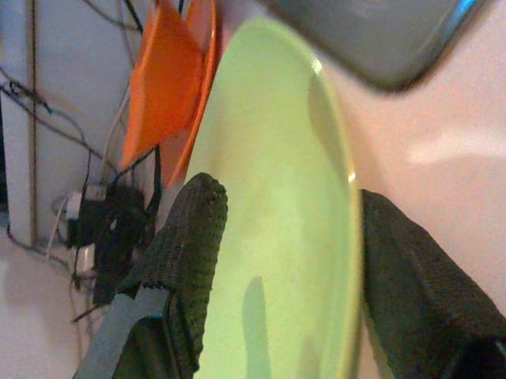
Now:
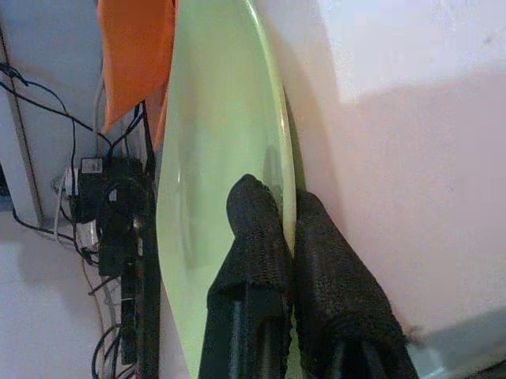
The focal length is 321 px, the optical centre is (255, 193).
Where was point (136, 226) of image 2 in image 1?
[134, 257]
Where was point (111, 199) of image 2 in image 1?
[111, 227]
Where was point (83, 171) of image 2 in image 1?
[86, 197]
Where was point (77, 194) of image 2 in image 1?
[77, 218]
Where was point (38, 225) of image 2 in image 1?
[30, 244]
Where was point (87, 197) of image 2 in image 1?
[86, 222]
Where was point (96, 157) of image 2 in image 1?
[101, 185]
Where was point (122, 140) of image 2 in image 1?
[129, 171]
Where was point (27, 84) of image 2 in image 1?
[50, 113]
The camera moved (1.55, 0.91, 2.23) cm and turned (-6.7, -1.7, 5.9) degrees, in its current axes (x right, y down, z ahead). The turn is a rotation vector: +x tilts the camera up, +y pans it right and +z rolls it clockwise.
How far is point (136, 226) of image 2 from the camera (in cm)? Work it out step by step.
Same point in image 1: (134, 257)
Lens distortion: small
Corrected for the turn = (134, 257) rotated by (6.7, 1.7, -5.9) degrees = (152, 229)
Parallax in x = 152 - 136 = 16 px
Pixels from centre = 152 - 255 = -103 px
Depth = (focal length × move right - pixels from centre × move ahead) / parallax = (321 × 1.55 - (-103) × 2.23) / 16 = (497.55 - (-229.69)) / 16 = 727.24 / 16 = 45.5 cm
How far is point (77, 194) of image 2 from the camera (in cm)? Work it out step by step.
Same point in image 1: (77, 218)
Lens distortion: small
Corrected for the turn = (77, 218) rotated by (6.7, 1.7, -5.9) degrees = (92, 198)
Parallax in x = 92 - 77 = 15 px
Pixels from centre = 92 - 255 = -163 px
Depth = (focal length × move right - pixels from centre × move ahead) / parallax = (321 × 1.55 - (-163) × 2.23) / 15 = (497.55 - (-363.49)) / 15 = 861.04 / 15 = 57.4 cm
